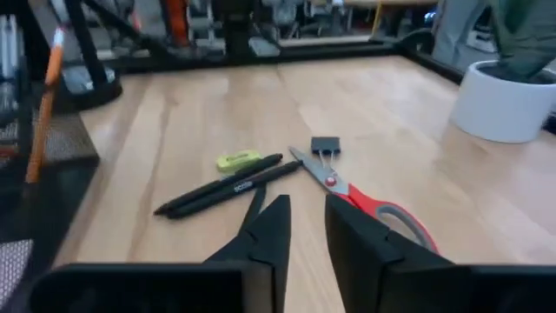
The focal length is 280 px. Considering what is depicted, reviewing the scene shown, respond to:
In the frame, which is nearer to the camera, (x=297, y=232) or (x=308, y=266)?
(x=308, y=266)

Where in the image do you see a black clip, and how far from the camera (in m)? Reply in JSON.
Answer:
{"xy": [324, 145], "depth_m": 0.322}

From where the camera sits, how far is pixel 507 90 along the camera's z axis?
31.2 centimetres

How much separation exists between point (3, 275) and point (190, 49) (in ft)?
1.701

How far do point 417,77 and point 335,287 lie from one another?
1.525 feet

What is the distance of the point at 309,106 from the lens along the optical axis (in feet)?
1.408

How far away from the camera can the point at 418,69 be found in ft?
1.857

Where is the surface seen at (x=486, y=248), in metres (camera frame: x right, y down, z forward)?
(0.166, 0.072, 0.221)

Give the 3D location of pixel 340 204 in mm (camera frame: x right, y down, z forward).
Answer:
(20, 16, 93)

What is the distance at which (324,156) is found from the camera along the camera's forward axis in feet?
1.059

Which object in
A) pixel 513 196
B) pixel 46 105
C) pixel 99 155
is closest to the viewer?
pixel 46 105

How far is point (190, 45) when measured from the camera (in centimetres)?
62.6

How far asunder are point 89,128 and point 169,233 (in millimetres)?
243

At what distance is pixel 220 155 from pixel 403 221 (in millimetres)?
204

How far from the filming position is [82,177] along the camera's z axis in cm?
28.3

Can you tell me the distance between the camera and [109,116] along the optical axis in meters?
0.406

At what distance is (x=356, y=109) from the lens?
42.0 cm

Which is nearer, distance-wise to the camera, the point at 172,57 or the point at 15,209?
the point at 15,209
